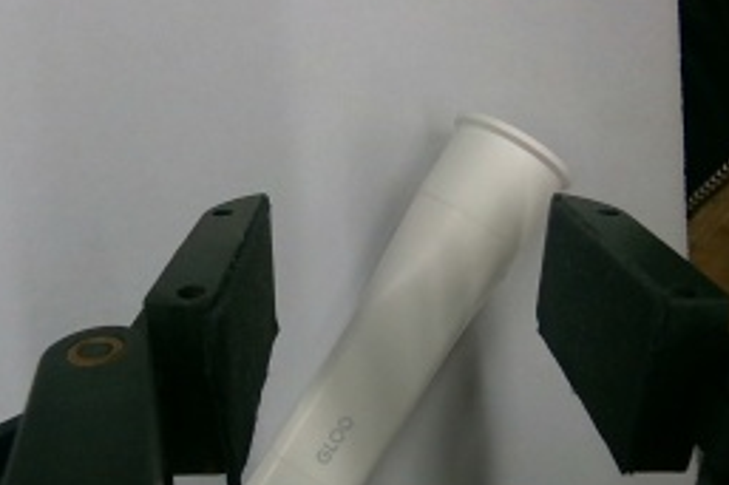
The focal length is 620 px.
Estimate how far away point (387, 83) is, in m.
0.141
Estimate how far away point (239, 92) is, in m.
0.142
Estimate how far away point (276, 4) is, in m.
0.141
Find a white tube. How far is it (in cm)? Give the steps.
Location: (477, 211)
Edge pixels: (360, 306), (446, 355)
Apparent size = sqrt((446 - 360)**2 + (355 - 306)**2) = 99 px
True size ~ 2.0 cm
Depth = focal length * true size / apparent size = 620 * 2.0 / 99 = 12.5 cm
